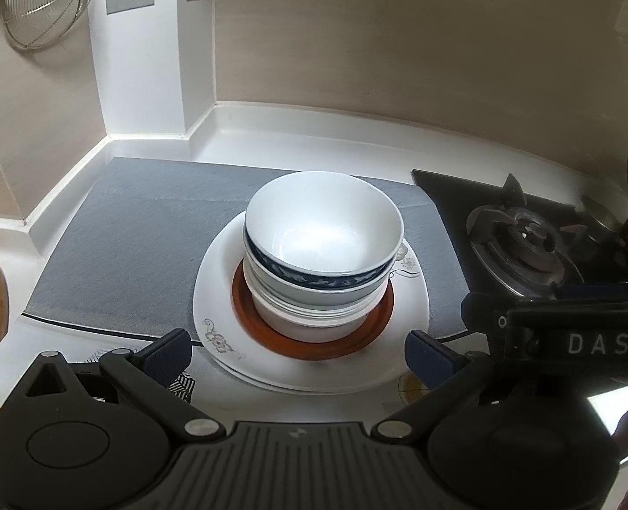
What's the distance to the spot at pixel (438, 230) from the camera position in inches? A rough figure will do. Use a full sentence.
The spot at pixel (438, 230) appears at a camera distance of 16 inches.

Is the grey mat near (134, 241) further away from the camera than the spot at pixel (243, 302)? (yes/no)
Yes

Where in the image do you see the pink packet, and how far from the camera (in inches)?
I can't spot any pink packet.

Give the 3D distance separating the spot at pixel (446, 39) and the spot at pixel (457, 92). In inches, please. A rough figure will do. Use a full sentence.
The vector from the spot at pixel (446, 39) to the spot at pixel (457, 92) has a length of 4 inches.

